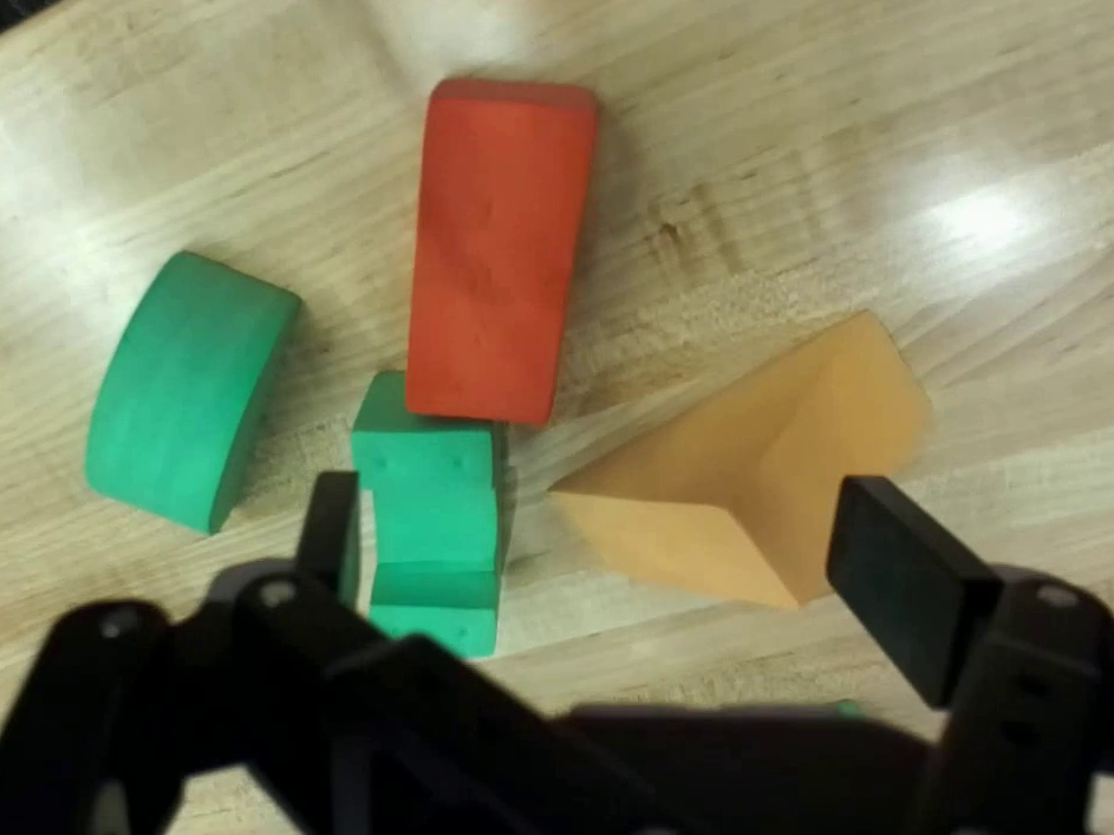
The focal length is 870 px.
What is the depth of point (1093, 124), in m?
0.205
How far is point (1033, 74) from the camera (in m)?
0.202
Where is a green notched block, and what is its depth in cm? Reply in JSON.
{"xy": [435, 506], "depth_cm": 24.6}
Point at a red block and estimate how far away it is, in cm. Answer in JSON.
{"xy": [501, 250], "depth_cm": 19.5}
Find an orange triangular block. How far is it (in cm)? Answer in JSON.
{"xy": [748, 468], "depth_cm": 20.9}
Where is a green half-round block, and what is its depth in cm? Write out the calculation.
Pixel: (184, 393)
Edges: (147, 511), (229, 266)
Size in pixels = √((229 − 147)² + (511 − 266)²) = 258 px
Actual size ≈ 7.2 cm
Depth = focal length × actual size ÷ size in pixels = 870 × 7.2 ÷ 258 = 24.3 cm
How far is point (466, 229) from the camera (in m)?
0.194
